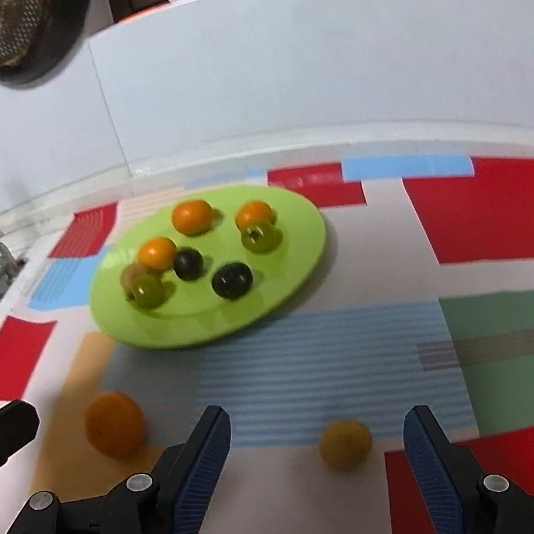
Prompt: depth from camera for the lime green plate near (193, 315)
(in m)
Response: About 0.257 m.

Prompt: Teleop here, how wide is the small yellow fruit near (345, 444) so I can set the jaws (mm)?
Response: Somewhere near 26 mm.

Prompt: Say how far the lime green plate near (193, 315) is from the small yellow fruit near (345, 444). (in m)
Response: About 0.153 m.

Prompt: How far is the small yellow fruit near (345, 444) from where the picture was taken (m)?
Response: Close to 0.165 m.

